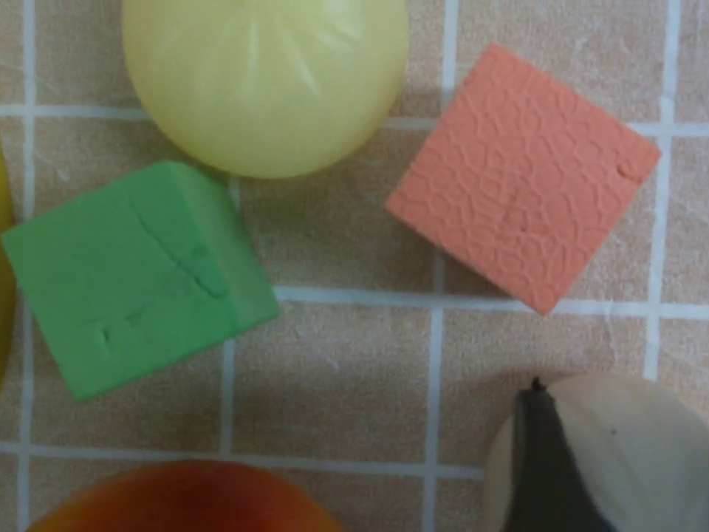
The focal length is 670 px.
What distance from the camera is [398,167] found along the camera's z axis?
0.511 feet

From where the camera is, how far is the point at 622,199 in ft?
0.378

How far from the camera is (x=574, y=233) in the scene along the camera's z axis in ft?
0.381

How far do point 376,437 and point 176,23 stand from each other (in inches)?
3.85

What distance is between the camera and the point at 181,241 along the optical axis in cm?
12.5

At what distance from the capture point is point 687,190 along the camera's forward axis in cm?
15.0

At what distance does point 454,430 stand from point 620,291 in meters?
0.050

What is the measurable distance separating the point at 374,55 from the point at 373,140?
0.029 metres

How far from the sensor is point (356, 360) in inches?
6.21

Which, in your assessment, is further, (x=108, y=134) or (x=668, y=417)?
(x=108, y=134)

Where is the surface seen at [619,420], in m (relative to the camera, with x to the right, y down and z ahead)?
(0.049, 0.029, 0.122)

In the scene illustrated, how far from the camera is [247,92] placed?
0.408ft

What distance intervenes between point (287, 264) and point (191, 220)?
38mm

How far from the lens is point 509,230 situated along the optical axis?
4.64 inches

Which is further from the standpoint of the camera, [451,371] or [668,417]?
[451,371]

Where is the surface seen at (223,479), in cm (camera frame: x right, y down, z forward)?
(-2.5, 4.1, 12.9)

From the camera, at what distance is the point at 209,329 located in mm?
124

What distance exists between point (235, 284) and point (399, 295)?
0.043 meters

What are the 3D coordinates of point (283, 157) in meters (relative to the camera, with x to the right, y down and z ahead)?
(-0.014, -0.021, 0.132)

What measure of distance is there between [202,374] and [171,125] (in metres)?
0.061

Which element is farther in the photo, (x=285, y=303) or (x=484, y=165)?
(x=285, y=303)
